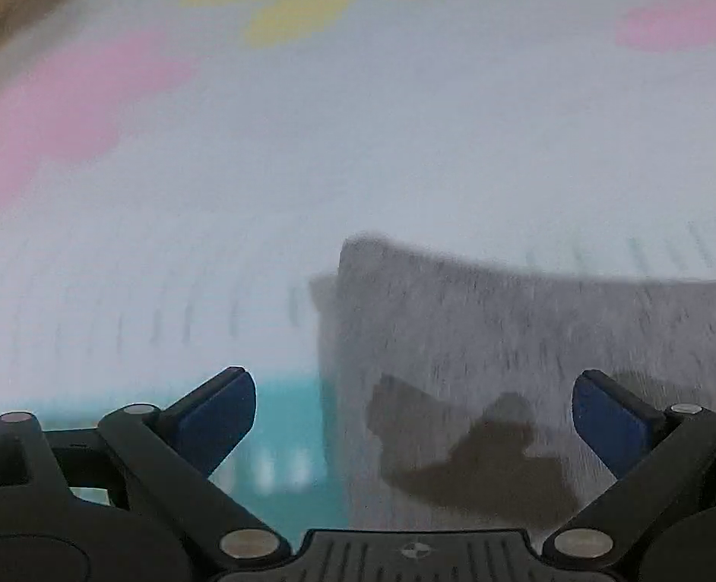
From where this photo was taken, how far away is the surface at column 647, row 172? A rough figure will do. It's 10 in away.
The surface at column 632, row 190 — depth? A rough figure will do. Around 10 in.
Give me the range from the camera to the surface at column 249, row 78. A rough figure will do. 15 in.
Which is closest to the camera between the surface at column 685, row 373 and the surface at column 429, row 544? The surface at column 429, row 544 sits closer.
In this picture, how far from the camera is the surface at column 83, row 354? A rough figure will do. Approximately 10 in.
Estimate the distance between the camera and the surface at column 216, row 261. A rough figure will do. I'd estimate 11 in.
